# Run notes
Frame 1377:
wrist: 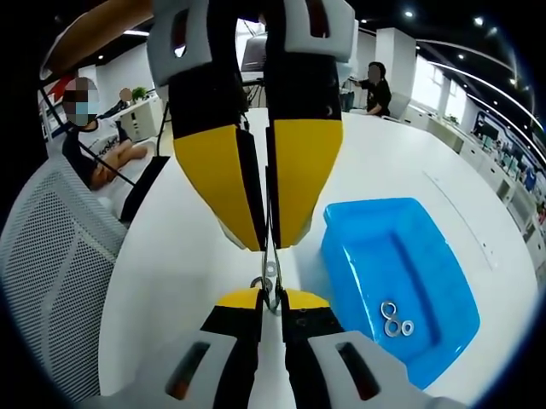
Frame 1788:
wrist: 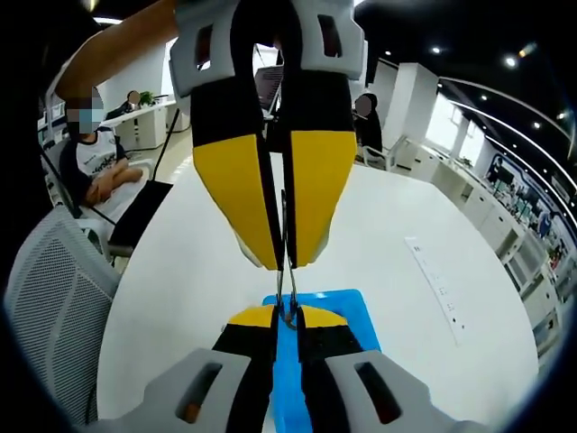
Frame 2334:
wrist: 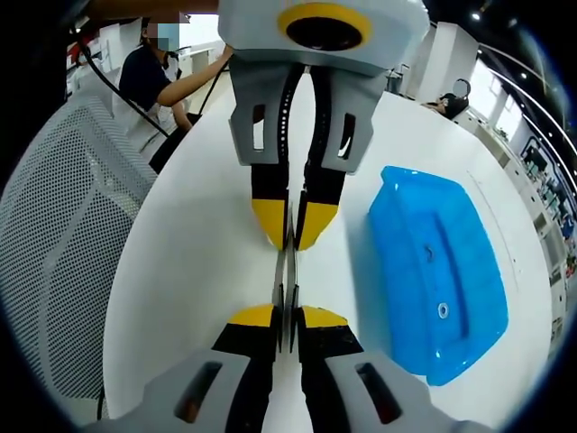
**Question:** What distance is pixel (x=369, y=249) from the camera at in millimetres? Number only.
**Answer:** 156

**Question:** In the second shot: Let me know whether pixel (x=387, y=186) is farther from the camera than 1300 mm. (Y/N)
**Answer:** N.

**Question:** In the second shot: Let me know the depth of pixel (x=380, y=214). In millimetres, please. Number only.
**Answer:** 476

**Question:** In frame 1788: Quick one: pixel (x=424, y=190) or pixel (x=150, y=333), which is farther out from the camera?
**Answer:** pixel (x=424, y=190)

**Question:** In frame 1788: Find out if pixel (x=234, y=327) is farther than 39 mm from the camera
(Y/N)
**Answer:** Y.

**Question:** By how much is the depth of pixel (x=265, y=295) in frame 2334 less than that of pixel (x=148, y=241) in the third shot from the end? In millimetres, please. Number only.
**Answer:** 47

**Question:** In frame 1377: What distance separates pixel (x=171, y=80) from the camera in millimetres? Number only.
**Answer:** 40

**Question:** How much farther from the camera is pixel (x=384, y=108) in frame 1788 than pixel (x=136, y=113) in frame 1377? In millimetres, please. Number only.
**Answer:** 1401

